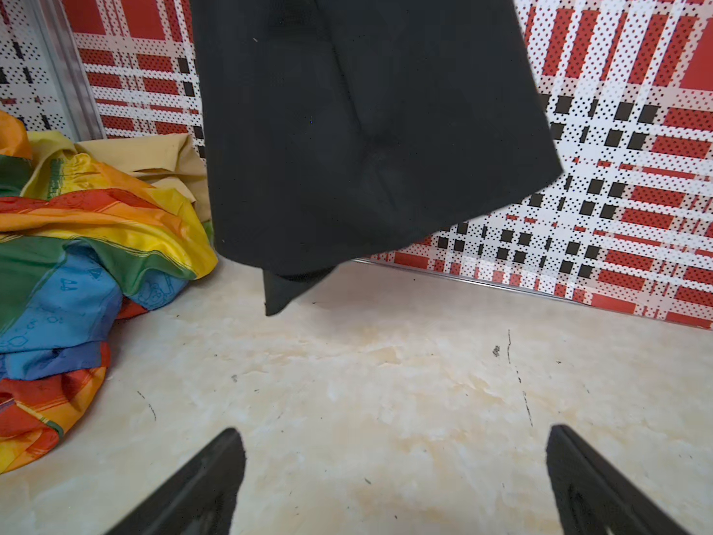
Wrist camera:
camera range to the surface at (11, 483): 294 mm
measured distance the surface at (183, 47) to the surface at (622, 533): 728 mm
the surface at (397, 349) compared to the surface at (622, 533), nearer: the surface at (622, 533)
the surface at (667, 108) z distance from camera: 379 mm
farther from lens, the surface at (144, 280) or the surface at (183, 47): the surface at (183, 47)
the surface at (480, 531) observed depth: 245 mm
